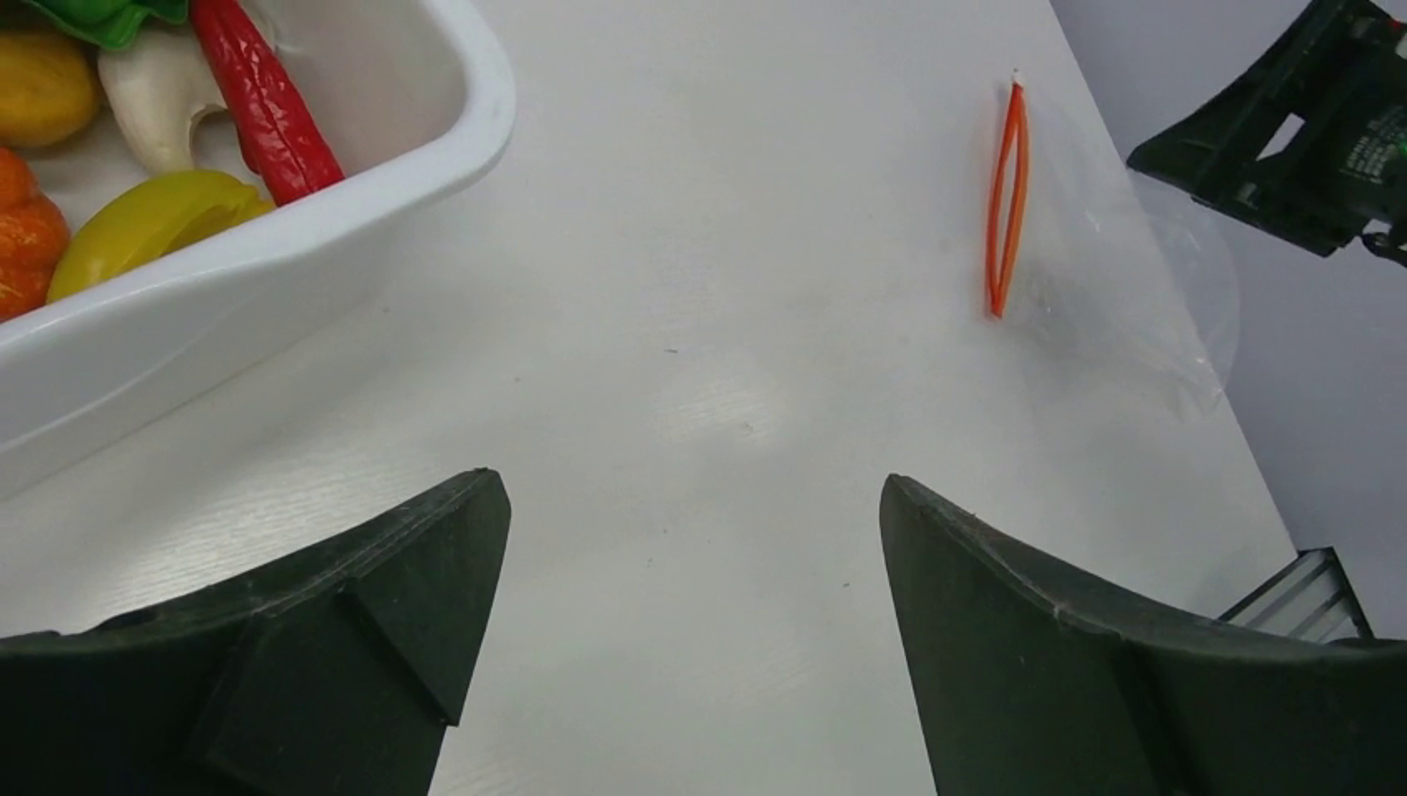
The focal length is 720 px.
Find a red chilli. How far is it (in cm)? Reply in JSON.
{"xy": [286, 150], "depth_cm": 29.4}
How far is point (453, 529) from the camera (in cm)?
12.0
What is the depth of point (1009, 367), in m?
0.555
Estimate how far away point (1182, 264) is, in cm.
73.5
